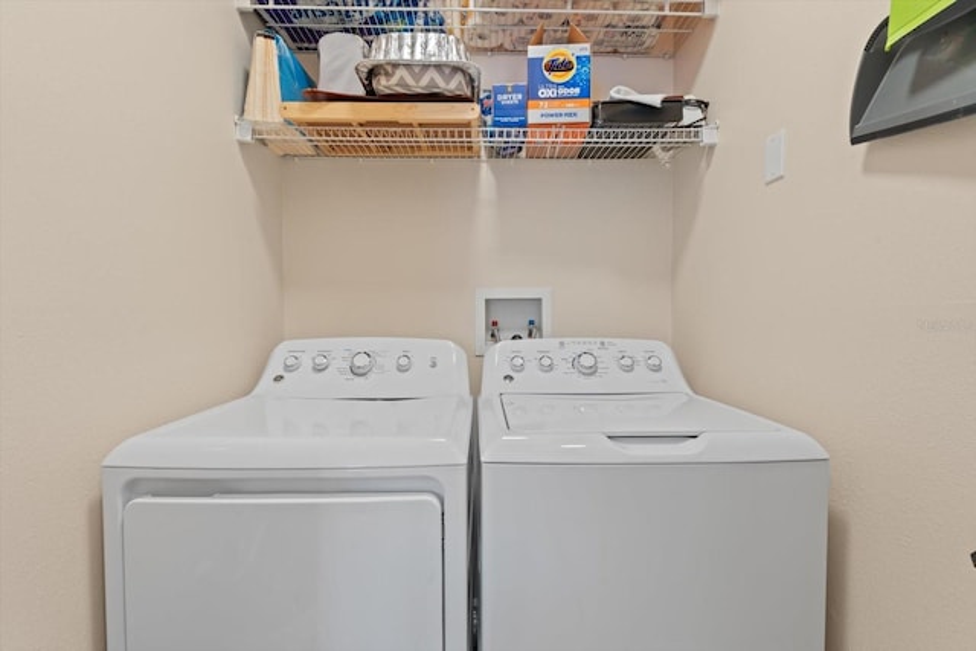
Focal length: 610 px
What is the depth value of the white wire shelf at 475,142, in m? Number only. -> 1.64
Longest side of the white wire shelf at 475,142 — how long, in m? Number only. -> 1.28
